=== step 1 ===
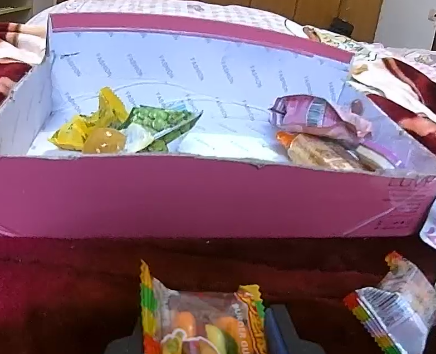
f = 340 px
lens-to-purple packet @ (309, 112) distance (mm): 244
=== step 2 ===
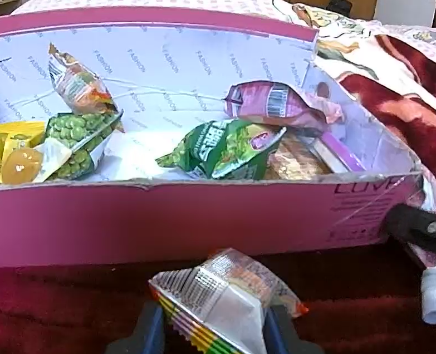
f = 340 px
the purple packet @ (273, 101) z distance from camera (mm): 205
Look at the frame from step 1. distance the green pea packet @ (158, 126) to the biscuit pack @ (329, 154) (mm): 119
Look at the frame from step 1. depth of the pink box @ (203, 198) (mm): 155
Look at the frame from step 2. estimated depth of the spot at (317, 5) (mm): 2622
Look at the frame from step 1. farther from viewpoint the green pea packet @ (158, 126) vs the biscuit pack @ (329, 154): biscuit pack
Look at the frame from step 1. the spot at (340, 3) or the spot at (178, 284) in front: spot at (178, 284)
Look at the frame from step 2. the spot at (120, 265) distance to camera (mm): 143
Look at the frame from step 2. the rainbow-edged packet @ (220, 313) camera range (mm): 102
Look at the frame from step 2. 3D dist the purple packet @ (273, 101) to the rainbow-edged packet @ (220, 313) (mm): 140
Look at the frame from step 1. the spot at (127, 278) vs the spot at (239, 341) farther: spot at (127, 278)
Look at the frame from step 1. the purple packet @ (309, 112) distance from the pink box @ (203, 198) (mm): 130
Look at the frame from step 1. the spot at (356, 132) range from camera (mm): 236
